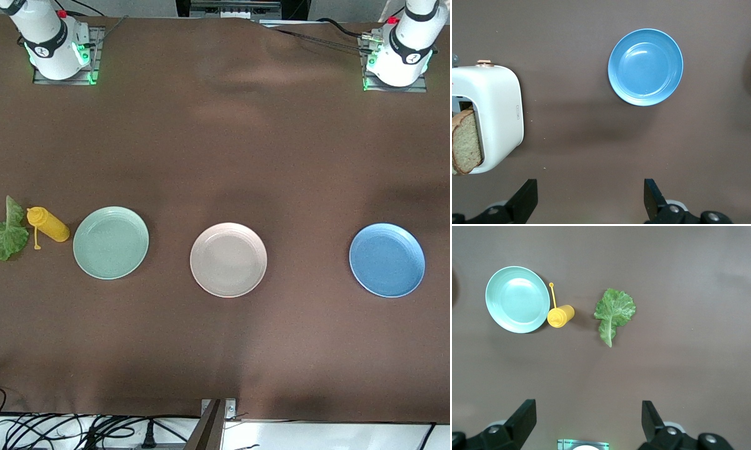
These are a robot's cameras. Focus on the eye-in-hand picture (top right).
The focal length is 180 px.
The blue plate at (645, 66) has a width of 7.8 inches.
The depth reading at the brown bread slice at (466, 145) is 12.9 inches.
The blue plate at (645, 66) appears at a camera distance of 19.3 inches.
